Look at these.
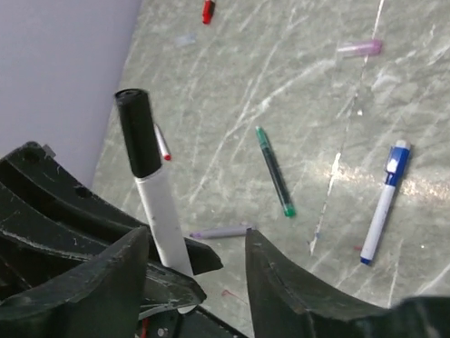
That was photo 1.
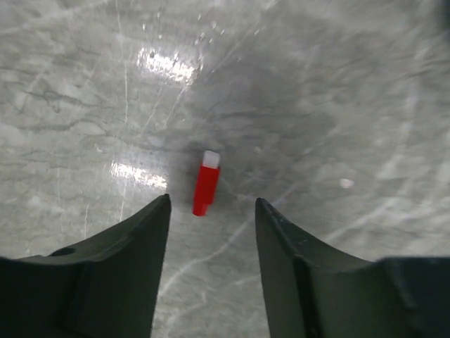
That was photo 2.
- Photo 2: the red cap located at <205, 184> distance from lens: 16.6 centimeters.
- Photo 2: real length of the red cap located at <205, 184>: 4.2 centimeters.
